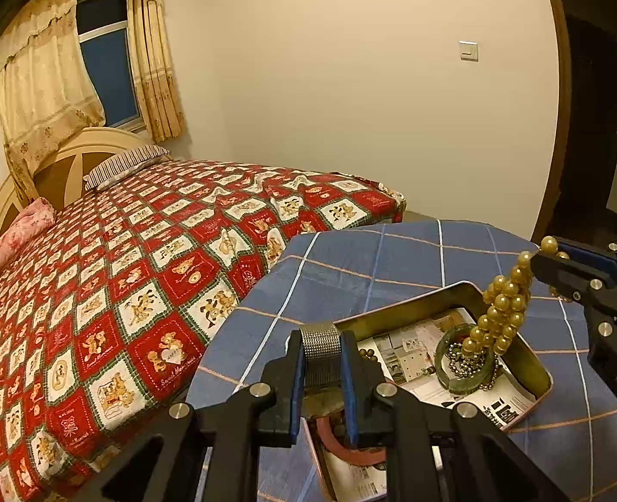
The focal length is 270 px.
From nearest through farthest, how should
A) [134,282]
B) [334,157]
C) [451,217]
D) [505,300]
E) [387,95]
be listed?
[505,300] → [134,282] → [387,95] → [451,217] → [334,157]

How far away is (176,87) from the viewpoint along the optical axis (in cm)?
172.1

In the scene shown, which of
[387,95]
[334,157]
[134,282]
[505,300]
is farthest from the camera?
[334,157]

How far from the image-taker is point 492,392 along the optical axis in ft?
0.576

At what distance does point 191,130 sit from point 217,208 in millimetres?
1945

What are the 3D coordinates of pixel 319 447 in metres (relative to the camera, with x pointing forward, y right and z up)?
(0.161, 0.006, -0.148)

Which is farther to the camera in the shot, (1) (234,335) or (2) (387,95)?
(2) (387,95)

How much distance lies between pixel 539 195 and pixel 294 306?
1.317 metres

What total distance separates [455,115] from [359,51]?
62.6cm

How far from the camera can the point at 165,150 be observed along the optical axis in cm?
155.9

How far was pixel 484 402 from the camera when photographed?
0.170m

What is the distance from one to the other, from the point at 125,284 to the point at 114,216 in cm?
59.0

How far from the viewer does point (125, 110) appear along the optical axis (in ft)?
4.986

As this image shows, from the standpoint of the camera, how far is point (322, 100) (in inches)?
58.12

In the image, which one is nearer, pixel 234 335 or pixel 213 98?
pixel 234 335

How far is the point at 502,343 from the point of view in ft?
0.426

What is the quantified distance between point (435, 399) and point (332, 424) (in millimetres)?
98

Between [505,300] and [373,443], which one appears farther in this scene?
[505,300]

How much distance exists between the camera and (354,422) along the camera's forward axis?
0.199ft

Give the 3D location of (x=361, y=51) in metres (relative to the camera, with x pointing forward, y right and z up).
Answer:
(1.136, 0.271, 1.102)

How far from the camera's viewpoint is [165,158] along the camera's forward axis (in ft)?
5.213

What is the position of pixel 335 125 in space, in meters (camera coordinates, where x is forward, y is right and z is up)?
(1.530, 0.158, 0.785)

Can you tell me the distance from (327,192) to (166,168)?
110.4cm
